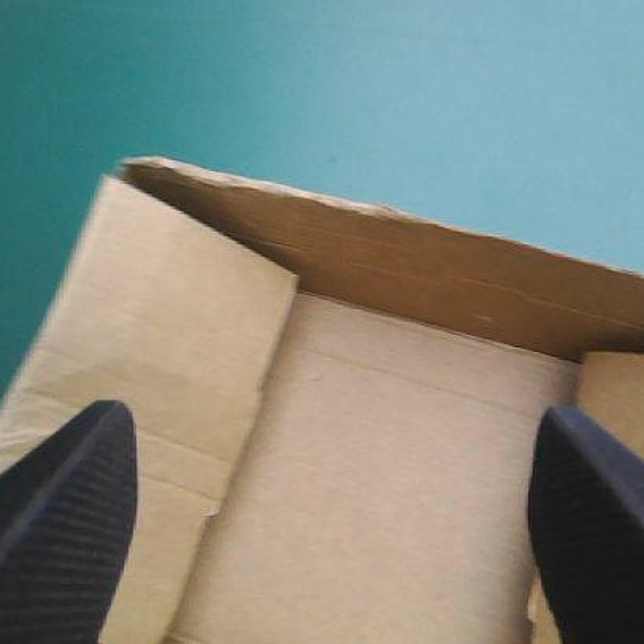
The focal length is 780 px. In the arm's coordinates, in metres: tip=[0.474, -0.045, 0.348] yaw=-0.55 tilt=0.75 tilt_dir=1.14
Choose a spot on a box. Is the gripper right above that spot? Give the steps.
Box: pixel (338, 370)
Going straight down, the gripper lands at: (384, 532)
Offset right in the picture ≈ -0.022 m
Offset up in the picture ≈ 0.076 m
Picture right, in the arm's axes = (cos(yaw), sin(yaw)) = (cos(-0.55), sin(-0.55)) = (0.853, -0.523)
Picture up, in the arm's axes = (-sin(yaw), cos(yaw)) = (0.523, 0.853)
Move = offset right × picture right + offset up × picture up = -0.022 × (0.853, -0.523) + 0.076 × (0.523, 0.853) = (0.021, 0.076) m
Goal = tip + move = (0.474, -0.045) + (0.021, 0.076) = (0.495, 0.031) m
Distance to move = √(0.021² + 0.076²) = 0.079 m
Lined up (within 0.02 m)? 0.079 ≥ 0.02, so no
